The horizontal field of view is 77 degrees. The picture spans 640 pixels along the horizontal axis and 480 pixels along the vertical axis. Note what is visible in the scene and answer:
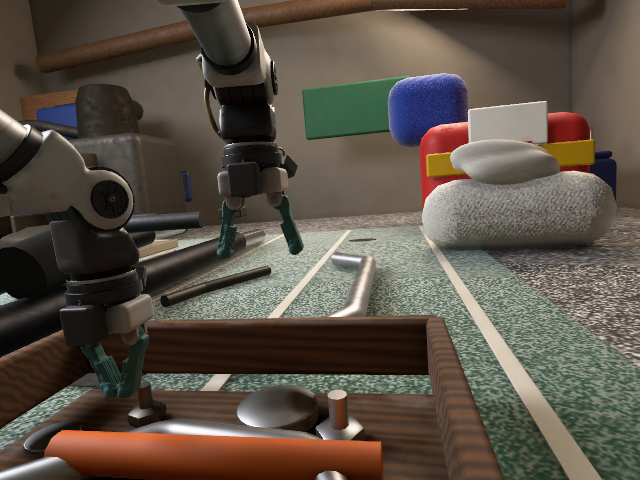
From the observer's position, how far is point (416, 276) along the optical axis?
4.153ft

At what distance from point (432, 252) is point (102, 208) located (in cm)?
144.3

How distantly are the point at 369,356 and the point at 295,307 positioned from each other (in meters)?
0.508

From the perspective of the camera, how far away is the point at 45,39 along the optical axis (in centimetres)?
442.6

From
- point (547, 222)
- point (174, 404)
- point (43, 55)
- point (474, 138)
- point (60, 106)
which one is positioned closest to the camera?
point (174, 404)

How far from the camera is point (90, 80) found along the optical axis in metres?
4.402

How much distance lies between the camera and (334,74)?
12.951 ft

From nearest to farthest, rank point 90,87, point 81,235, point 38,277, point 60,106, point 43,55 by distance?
point 81,235 → point 38,277 → point 90,87 → point 60,106 → point 43,55

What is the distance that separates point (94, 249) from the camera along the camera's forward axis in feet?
1.227

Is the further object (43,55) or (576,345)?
(43,55)

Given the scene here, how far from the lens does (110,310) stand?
1.274 ft

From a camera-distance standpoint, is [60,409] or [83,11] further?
[83,11]

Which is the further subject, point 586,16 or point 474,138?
point 586,16

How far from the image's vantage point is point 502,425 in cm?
48.5

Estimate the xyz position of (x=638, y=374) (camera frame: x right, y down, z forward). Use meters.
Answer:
(0.454, 0.192, 0.576)

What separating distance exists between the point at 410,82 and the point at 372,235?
1161mm

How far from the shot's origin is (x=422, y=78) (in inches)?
108.23

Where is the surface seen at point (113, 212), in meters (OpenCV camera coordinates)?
(-0.197, -0.026, 0.385)

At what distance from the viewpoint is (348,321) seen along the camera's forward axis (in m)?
0.548

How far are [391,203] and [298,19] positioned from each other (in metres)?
1.908

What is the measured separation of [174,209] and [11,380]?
9.745ft

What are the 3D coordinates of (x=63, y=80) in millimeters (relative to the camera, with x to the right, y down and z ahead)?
(-2833, -1761, 4458)

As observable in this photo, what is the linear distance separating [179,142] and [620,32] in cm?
392.8
